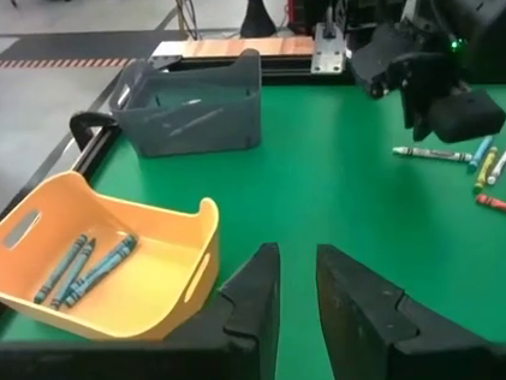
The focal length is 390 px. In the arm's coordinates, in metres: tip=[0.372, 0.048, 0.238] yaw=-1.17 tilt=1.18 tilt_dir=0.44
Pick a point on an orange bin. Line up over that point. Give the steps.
Orange bin: pixel (154, 297)
Where the gripper would land: below the picture
Gap right in the picture ≈ -0.140 m
Gap up in the picture ≈ 0.143 m
Picture right, in the arm's axes = (cos(yaw), sin(yaw)) = (cos(-1.17), sin(-1.17)) = (0.390, -0.921)
Picture up, in the arm's axes = (-sin(yaw), cos(yaw)) = (0.921, 0.390)
Move = gap right * picture right + gap up * picture up = -0.140 * (0.390, -0.921) + 0.143 * (0.921, 0.390) = (0.077, 0.185) m
New position = tip + move = (0.372, 0.048) + (0.077, 0.185) = (0.449, 0.233) m
Distance to move = sqrt(0.077^2 + 0.185^2) = 0.200 m
Already lined up (within 0.02 m)? 0.200 >= 0.02, so no
